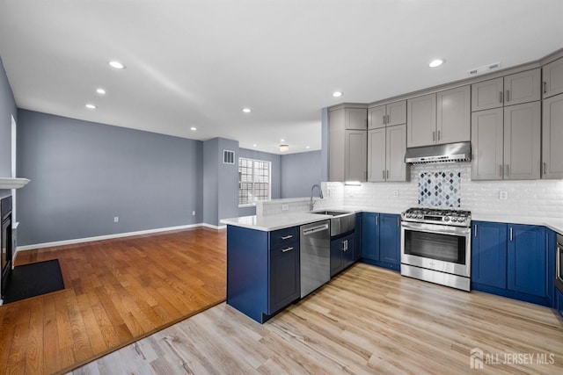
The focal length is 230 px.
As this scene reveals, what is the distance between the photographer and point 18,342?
6.15 ft

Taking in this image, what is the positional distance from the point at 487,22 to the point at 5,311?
5.29 metres

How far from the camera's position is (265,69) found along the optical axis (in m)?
2.79

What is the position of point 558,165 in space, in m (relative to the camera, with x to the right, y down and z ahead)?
(2.99, -0.24, 2.47)

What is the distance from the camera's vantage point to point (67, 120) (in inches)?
189

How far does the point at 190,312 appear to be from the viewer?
2344 millimetres

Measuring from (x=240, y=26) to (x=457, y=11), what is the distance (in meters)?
1.79

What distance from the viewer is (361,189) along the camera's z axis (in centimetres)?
425

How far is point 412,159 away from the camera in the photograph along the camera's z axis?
11.2ft

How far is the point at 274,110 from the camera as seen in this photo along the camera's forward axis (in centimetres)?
429

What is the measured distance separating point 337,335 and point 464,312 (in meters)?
1.43

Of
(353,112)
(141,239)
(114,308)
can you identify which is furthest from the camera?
(141,239)

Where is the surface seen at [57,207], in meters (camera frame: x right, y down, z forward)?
(-4.57, 0.41, 4.68)

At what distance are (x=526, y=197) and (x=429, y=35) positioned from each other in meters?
2.45

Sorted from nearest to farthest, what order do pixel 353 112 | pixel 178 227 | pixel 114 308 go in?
pixel 114 308 → pixel 353 112 → pixel 178 227

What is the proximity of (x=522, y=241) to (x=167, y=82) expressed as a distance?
4729mm

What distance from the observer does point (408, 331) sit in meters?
2.03

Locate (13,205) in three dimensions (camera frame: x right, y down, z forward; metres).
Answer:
(-4.56, 0.30, 3.90)

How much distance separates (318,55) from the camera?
8.18 ft

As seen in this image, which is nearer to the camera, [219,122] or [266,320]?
[266,320]

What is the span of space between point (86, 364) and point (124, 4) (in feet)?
8.94

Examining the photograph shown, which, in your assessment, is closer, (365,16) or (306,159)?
(365,16)

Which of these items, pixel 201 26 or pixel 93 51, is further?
pixel 93 51
